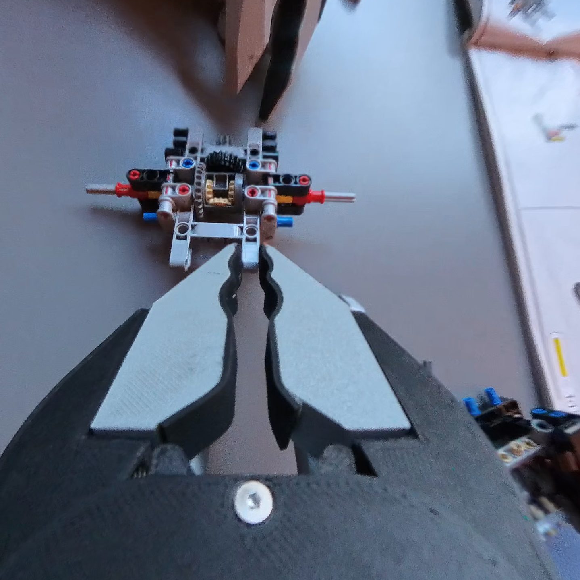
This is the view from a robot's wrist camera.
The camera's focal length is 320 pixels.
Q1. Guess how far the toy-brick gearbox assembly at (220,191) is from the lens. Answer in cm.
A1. About 15.5 cm.

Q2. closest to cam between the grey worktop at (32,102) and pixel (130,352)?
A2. Pixel (130,352).

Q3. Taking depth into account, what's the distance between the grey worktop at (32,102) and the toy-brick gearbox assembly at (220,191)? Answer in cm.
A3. About 11.8 cm.

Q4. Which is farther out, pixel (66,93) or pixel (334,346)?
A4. Pixel (66,93).

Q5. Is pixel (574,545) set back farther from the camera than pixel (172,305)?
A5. Yes.

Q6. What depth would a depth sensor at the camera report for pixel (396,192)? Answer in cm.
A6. About 21.4 cm.

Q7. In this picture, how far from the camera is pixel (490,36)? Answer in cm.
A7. About 24.4 cm.

